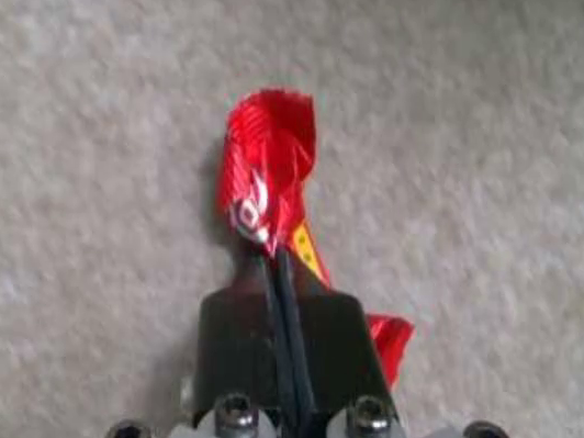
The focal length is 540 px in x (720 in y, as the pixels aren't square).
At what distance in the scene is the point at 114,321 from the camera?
0.370 feet

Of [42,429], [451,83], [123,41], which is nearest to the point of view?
[42,429]

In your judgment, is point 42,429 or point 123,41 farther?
point 123,41

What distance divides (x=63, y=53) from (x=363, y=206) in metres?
0.082

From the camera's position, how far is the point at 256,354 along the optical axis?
101mm

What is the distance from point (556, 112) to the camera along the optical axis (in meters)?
0.189

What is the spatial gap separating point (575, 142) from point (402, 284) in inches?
3.28

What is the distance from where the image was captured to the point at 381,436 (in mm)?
86

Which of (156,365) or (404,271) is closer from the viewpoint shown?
(156,365)

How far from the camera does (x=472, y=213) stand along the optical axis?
16.3 centimetres

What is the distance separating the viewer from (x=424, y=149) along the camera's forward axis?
16.2 centimetres

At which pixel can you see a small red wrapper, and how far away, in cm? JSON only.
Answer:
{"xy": [266, 170], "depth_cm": 12.5}

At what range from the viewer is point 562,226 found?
0.177 meters

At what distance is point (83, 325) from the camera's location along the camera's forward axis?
11.0cm

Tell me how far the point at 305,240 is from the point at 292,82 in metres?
0.037

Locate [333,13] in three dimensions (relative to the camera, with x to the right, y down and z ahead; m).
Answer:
(0.011, -0.044, 0.161)

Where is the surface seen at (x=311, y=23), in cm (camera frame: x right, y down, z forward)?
(0.5, -4.1, 15.6)
